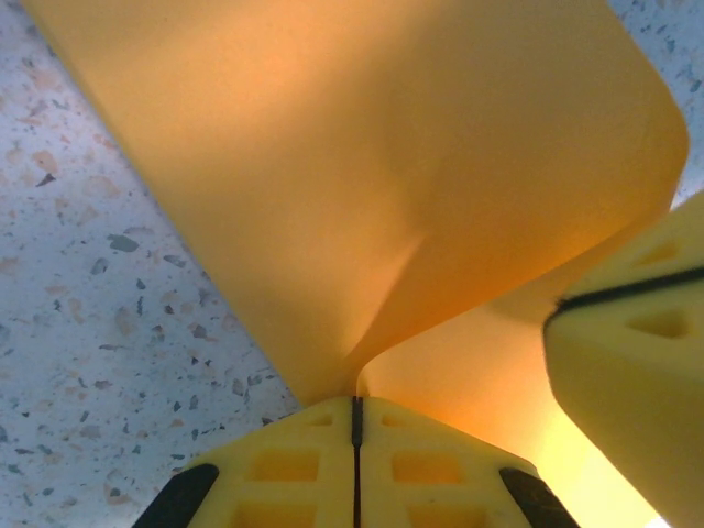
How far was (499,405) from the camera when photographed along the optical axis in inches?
3.97

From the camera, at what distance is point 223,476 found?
6.0 cm

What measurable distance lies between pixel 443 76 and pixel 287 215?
41mm

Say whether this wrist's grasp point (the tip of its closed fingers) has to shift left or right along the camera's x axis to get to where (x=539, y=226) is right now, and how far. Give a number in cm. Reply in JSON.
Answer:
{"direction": "right", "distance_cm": 4.1}

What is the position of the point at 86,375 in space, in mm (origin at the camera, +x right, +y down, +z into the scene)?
(-50, 21, 81)

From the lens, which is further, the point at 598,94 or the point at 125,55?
the point at 598,94

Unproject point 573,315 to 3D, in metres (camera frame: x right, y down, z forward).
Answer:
(0.029, 0.007, 0.056)

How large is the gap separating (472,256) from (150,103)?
69 mm

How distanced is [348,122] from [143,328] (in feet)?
0.182

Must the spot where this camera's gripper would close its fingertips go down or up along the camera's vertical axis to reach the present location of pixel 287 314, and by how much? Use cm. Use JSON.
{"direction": "up", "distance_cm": 2.4}

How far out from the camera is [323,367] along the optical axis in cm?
9.0

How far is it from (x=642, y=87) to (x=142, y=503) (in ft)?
0.461

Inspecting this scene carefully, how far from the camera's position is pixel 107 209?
0.076 m

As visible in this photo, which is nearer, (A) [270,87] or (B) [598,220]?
(A) [270,87]

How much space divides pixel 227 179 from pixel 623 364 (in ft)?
0.223

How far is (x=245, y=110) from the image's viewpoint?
0.256 feet

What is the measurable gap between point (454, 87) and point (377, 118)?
0.057ft

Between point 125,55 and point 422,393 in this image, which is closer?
point 125,55

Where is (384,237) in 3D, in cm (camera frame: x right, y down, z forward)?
(0.7, -0.5, 8.8)

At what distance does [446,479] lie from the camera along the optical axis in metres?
0.069

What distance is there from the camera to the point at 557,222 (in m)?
0.096

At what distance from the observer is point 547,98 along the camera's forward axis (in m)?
0.090

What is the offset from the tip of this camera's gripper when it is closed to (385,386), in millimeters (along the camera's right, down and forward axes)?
(6, -7, 0)

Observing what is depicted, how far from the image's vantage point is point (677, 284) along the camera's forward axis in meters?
0.049

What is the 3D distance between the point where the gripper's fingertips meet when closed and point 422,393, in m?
0.016
